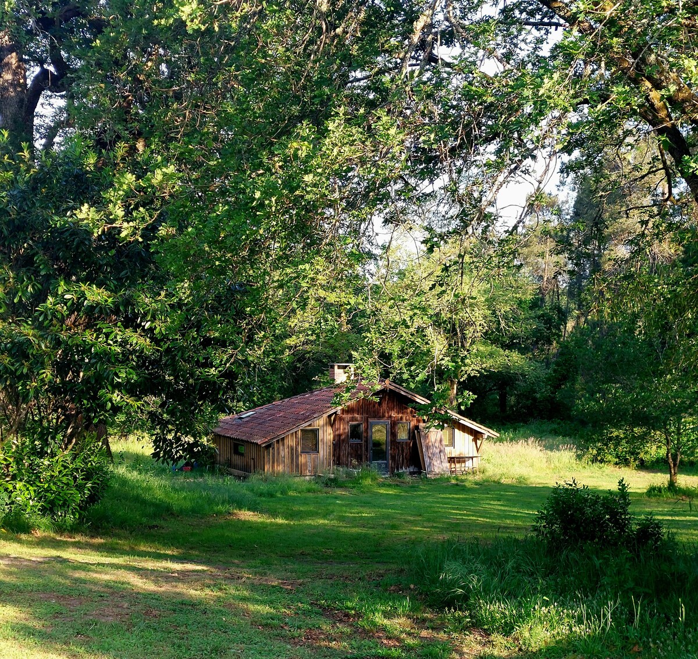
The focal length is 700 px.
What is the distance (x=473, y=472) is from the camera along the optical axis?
3122cm

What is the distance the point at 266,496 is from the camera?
2284 cm

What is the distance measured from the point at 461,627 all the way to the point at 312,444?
2221 centimetres

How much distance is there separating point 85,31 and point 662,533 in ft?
45.8

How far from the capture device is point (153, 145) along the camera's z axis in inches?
386

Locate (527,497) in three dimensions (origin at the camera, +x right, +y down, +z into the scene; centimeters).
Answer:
(614, 577, 2422)

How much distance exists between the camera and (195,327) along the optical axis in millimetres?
11547

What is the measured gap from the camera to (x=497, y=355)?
1614 inches

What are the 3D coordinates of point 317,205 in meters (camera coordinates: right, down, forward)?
(-0.35, -1.40, 7.89)

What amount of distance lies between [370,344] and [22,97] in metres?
9.74

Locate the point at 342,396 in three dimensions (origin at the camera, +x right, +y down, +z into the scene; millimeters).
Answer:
(-80, 882, 9195)

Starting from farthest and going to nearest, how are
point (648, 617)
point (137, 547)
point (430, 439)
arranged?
point (430, 439), point (137, 547), point (648, 617)

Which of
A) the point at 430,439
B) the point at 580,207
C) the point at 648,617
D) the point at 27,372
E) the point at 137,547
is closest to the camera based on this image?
the point at 648,617

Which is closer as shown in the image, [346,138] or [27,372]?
[346,138]

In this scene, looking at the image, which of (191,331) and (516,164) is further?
(191,331)

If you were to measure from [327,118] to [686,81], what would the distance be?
14.7ft

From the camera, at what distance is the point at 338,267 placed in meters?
8.89

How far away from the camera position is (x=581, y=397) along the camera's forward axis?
24.0 m

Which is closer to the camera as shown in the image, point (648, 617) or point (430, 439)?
point (648, 617)

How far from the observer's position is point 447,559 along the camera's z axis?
941 centimetres

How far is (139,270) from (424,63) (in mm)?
5283

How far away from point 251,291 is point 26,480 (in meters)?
7.04

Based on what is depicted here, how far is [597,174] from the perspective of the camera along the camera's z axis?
12.1 meters
